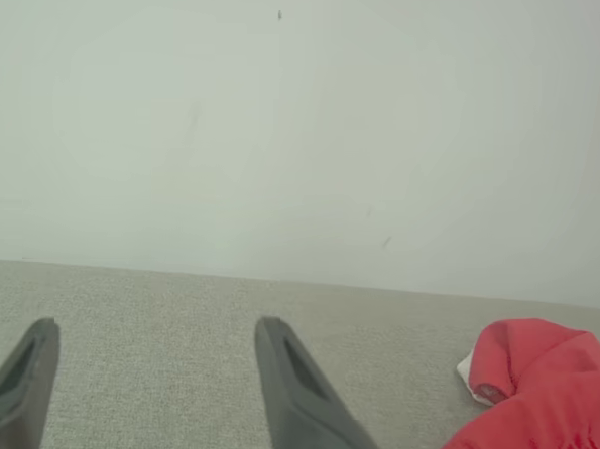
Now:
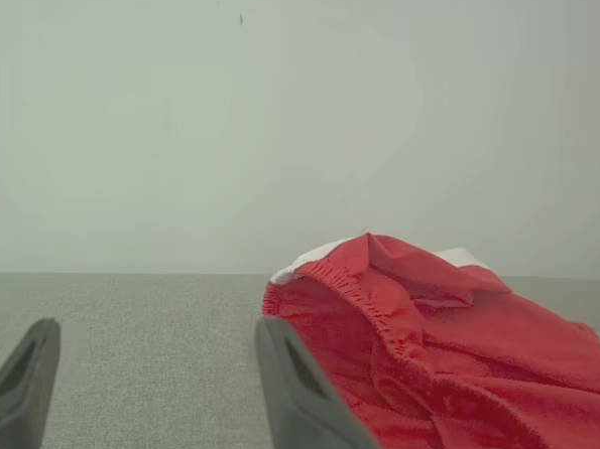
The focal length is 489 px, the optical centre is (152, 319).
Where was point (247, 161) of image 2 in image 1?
[275, 163]
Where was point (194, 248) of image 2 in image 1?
[213, 248]
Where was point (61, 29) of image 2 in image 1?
[94, 14]
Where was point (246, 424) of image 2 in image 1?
[265, 440]
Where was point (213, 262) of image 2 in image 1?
[231, 264]
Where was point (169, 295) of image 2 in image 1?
[189, 296]
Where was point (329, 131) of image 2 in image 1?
[362, 138]
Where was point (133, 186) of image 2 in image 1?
[156, 181]
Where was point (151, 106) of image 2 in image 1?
[181, 100]
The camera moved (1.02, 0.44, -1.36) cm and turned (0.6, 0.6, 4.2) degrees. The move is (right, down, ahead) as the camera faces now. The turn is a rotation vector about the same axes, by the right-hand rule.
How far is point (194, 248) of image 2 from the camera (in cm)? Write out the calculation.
Same point in image 1: (213, 248)
Lens distortion: small
Without the rotation = (213, 248) rotated by (-0.6, -0.6, -4.2) degrees = (203, 249)
Shift in x = 203 − 194 = 9 px, too small to triangulate
Estimated depth ≈ 67.3 cm
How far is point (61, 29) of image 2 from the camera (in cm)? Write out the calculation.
Same point in image 1: (94, 14)
Lens distortion: small
Without the rotation = (94, 14) rotated by (-0.6, -0.6, -4.2) degrees = (67, 26)
Shift in x = 67 − 61 = 6 px, too small to triangulate
Estimated depth ≈ 56.1 cm
